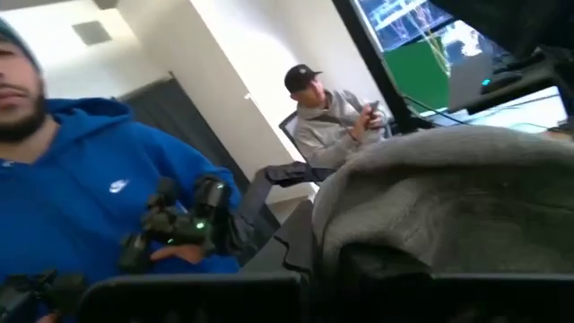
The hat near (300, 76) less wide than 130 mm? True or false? false
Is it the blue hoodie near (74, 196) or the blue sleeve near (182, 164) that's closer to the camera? the blue hoodie
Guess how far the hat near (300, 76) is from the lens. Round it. 166 cm
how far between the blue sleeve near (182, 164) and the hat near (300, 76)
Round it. 109 cm
